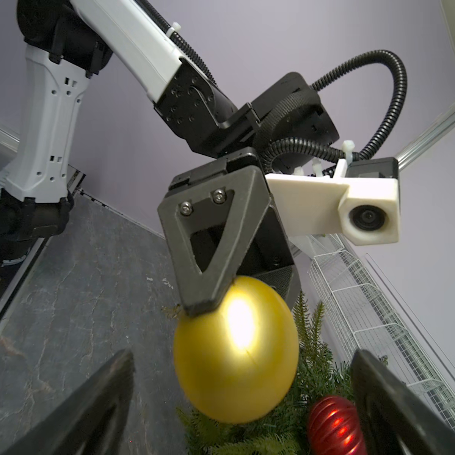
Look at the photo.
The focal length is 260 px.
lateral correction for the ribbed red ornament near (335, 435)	right 0.085 m
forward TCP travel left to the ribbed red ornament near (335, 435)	0.064 m
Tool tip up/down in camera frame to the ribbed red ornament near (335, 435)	down
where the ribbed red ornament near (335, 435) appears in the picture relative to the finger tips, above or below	below
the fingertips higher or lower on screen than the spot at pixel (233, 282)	lower
